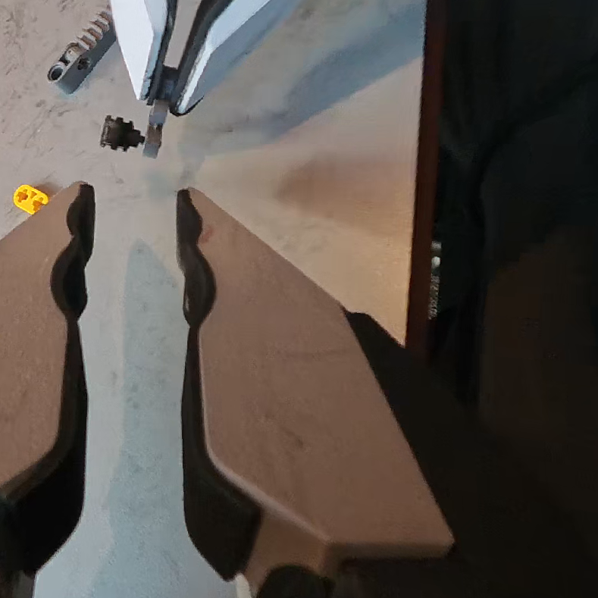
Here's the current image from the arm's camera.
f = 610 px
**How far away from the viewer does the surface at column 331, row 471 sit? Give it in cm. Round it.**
8 cm

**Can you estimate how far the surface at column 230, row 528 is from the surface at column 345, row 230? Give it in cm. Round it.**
9 cm

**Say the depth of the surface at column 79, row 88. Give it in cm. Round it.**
18 cm

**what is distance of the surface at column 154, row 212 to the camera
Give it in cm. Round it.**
17 cm

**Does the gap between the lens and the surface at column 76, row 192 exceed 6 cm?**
Yes

